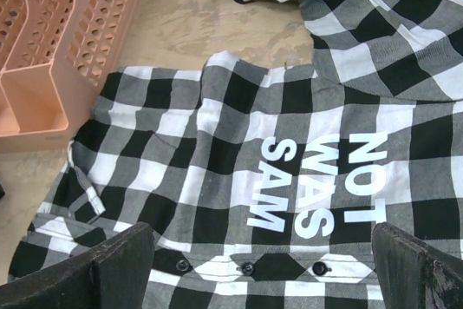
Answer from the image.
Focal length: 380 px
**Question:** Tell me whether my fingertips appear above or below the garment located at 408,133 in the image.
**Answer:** below

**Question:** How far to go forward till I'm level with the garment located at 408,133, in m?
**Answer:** 0.17

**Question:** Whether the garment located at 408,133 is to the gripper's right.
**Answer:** yes

